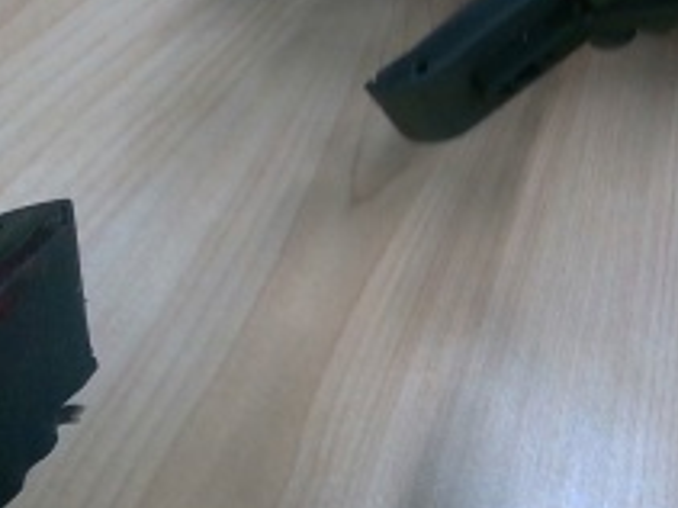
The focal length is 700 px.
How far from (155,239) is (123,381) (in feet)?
0.115

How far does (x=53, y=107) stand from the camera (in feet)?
0.588

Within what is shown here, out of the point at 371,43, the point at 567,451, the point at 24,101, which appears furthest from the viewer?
the point at 371,43

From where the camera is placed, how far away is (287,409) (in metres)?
0.144

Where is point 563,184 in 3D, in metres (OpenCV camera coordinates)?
(0.063, -0.019, 0.193)

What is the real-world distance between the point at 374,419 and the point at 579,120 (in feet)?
0.391

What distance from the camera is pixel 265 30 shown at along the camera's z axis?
211 mm

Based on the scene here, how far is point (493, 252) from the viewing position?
175mm

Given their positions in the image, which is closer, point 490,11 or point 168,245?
point 490,11

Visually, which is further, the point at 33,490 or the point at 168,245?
the point at 168,245

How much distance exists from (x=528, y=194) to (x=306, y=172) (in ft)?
0.199

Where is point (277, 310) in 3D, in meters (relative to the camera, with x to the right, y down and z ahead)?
(-0.013, 0.012, 0.156)

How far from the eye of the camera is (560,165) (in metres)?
0.198

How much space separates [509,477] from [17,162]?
13.3 centimetres

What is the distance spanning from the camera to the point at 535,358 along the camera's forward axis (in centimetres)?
16.0

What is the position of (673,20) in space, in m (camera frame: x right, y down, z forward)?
(0.063, -0.044, 0.127)

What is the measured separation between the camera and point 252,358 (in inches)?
5.86

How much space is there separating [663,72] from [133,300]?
0.617ft

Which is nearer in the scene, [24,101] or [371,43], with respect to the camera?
[24,101]

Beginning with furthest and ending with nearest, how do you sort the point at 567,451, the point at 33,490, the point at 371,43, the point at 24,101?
the point at 371,43
the point at 24,101
the point at 567,451
the point at 33,490

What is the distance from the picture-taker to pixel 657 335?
16.9 cm

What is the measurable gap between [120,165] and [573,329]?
0.117 meters

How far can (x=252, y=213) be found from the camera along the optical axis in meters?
0.170
